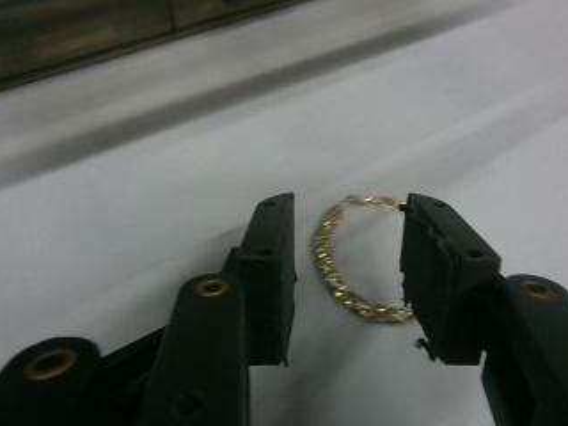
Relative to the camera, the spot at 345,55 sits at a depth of 170 millimeters.
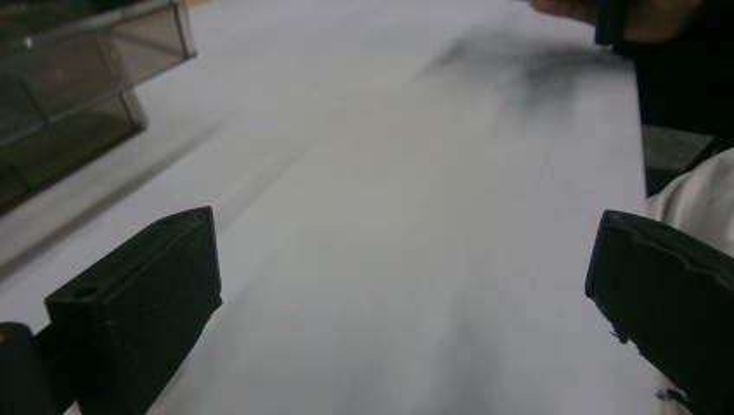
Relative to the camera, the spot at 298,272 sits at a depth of 182 millimeters.
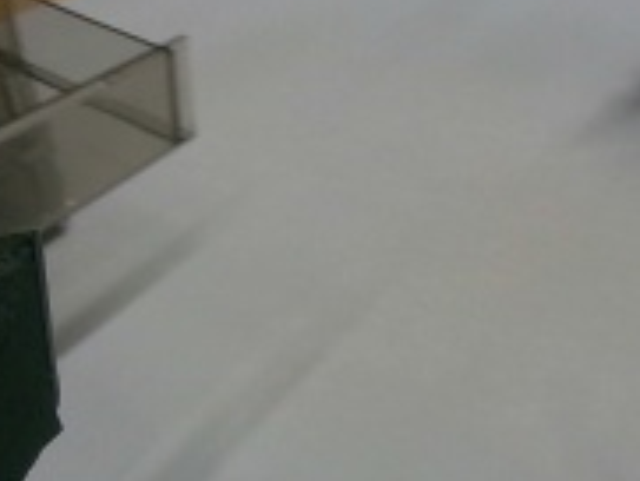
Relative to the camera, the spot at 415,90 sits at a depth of 381 millimeters.
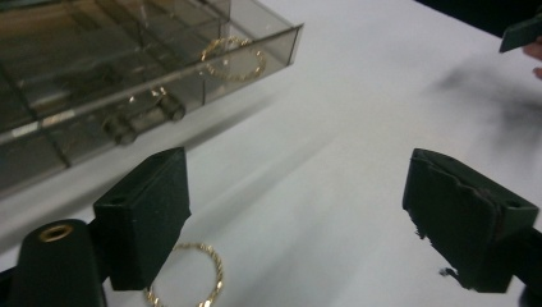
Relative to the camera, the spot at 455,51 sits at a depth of 409 millimeters.
